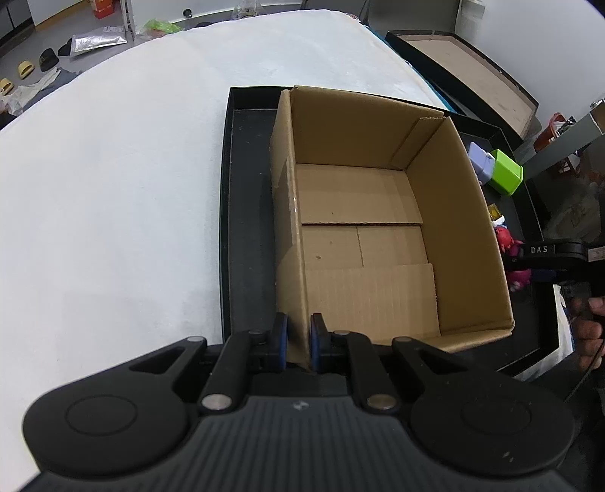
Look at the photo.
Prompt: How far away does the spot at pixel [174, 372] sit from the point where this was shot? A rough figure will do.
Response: 0.07 m

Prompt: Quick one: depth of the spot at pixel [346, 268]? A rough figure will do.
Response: 0.25 m

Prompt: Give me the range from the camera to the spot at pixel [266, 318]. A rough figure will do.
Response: 0.24 m

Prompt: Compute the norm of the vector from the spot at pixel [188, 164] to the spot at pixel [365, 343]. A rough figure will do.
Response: 0.26 m

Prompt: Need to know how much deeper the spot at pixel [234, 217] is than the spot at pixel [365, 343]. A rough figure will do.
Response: 0.17 m

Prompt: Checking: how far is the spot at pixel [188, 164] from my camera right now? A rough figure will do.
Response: 0.27 m

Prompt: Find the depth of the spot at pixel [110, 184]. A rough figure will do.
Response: 0.25 m

